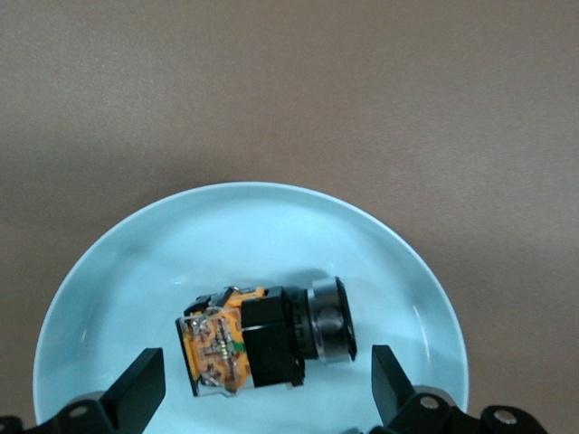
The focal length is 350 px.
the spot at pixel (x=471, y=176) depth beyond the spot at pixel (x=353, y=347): 0.022 meters
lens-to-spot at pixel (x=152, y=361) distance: 0.139 meters
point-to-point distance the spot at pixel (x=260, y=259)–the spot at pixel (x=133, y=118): 0.084 meters
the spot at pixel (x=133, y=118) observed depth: 0.154 meters
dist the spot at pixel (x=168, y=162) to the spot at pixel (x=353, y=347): 0.111 meters
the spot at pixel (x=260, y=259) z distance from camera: 0.161 meters
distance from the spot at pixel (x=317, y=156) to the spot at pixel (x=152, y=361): 0.110 meters
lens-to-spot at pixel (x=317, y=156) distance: 0.157 meters
